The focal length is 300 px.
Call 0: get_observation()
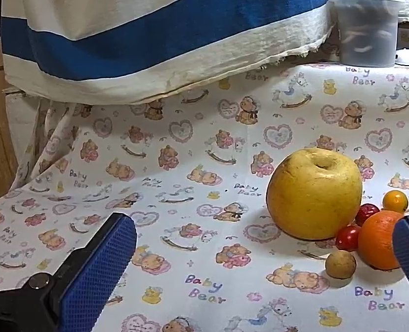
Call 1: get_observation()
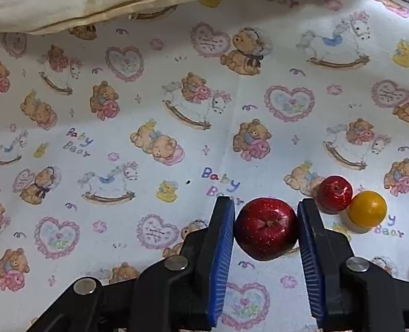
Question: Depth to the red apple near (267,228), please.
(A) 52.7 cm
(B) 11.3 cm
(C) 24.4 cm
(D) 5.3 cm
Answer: B

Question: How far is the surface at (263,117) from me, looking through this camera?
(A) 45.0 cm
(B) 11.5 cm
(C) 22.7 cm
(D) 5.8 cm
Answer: C

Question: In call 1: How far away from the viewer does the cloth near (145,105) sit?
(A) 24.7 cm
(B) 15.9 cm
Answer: A

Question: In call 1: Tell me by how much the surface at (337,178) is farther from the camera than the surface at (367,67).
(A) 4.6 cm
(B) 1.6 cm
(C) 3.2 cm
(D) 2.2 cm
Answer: A

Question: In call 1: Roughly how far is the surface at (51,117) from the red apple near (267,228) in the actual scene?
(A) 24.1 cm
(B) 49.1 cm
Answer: A

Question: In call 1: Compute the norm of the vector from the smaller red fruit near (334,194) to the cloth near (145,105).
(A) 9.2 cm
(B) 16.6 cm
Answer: B

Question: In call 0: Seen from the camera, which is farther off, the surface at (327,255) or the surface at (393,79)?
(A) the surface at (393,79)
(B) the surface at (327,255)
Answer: A

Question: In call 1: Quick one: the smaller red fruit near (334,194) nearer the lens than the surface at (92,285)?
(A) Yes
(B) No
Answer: B

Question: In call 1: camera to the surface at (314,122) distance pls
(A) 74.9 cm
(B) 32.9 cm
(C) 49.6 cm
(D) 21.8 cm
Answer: D

